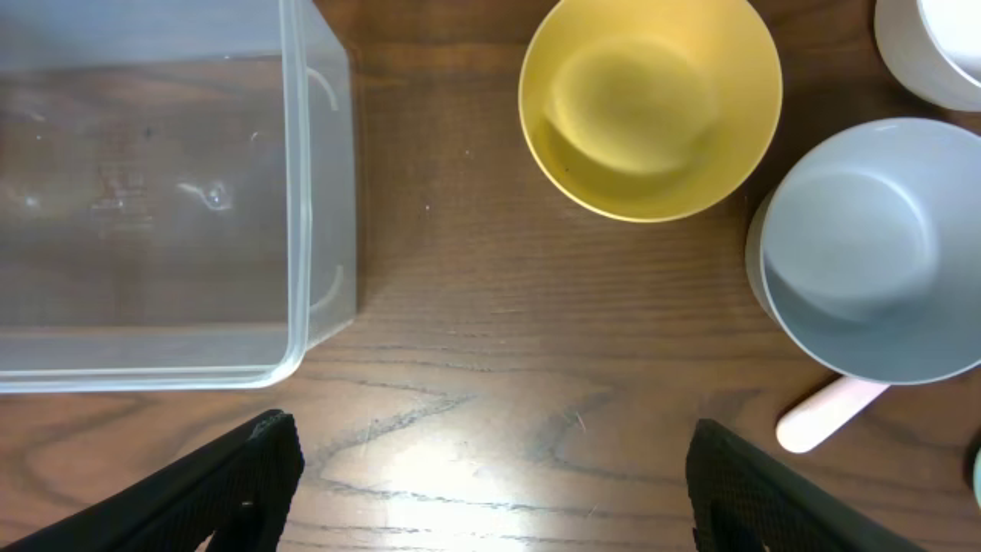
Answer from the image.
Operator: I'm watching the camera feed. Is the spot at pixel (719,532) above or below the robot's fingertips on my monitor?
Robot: The spot at pixel (719,532) appears below the robot's fingertips in the picture.
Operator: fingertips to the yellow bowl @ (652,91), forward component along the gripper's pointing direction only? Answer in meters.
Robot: That'd be 0.215 meters.
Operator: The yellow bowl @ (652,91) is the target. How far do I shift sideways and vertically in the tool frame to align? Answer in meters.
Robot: You'd move 0.089 meters to the right and 0.049 meters up.
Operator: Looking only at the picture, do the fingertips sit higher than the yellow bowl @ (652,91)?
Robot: No.
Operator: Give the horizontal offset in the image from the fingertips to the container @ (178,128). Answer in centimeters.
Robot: Approximately 18.5 centimeters to the left.
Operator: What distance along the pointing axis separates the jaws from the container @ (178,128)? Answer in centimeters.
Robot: That'd be 23.0 centimeters.
